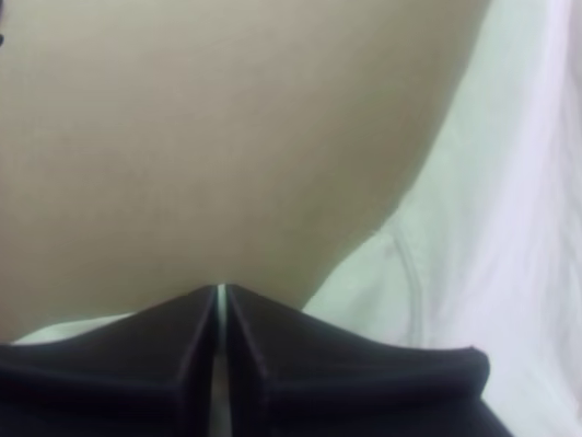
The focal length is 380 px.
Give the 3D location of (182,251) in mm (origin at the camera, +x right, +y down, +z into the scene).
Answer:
(-34, 11, 114)

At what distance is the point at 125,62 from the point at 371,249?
0.107 metres

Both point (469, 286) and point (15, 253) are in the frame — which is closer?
point (15, 253)

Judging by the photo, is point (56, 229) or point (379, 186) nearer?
point (56, 229)

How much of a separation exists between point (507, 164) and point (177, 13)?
152 mm

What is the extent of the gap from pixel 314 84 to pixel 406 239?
6.4 centimetres

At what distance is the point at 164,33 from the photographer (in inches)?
4.60

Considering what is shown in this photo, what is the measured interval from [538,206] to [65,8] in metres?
0.224

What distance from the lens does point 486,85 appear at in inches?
5.96

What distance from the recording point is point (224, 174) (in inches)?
4.69

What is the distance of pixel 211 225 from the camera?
117 mm

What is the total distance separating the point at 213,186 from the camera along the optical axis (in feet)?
0.387

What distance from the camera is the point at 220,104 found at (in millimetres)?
120

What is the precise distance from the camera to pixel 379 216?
0.131 m

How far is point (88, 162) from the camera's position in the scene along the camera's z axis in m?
0.108

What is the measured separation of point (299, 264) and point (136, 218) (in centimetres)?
5.5

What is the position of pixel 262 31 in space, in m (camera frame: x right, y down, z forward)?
(-0.009, -0.068, 0.126)

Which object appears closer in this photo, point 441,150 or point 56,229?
point 56,229

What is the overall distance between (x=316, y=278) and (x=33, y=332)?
3.85 inches

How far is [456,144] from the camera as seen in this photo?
5.65 inches

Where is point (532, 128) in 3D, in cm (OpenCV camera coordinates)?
(12.6, -4.2, 16.0)
